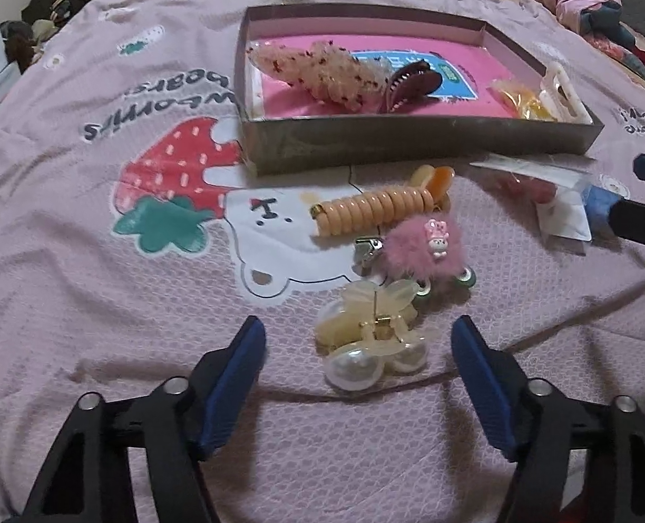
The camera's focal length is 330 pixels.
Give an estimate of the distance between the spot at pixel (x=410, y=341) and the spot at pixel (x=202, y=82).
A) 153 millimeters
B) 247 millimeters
B) 247 millimeters
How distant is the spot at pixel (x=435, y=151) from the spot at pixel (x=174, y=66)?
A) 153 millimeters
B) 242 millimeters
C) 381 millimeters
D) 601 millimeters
B) 242 millimeters
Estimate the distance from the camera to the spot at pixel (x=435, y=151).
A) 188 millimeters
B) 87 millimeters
A) 188 millimeters
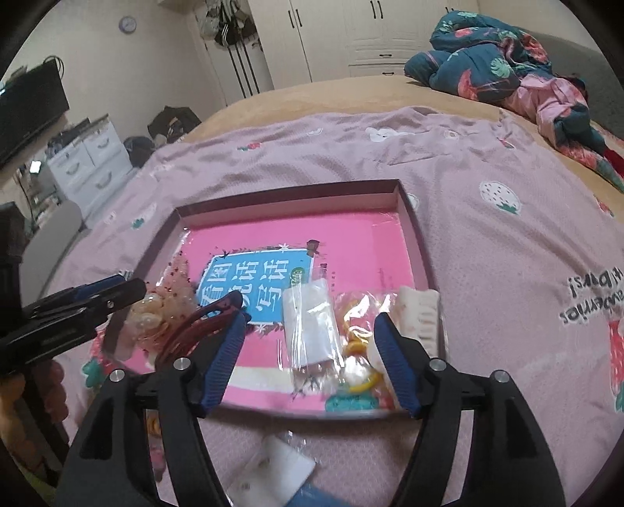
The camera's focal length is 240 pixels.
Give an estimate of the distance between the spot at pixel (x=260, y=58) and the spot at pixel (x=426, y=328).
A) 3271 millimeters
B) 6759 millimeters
A) 3271 millimeters
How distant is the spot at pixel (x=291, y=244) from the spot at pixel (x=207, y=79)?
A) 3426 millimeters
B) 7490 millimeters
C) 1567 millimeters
A) 3426 millimeters
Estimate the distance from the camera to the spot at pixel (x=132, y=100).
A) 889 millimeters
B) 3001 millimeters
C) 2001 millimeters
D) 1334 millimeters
D) 1334 millimeters
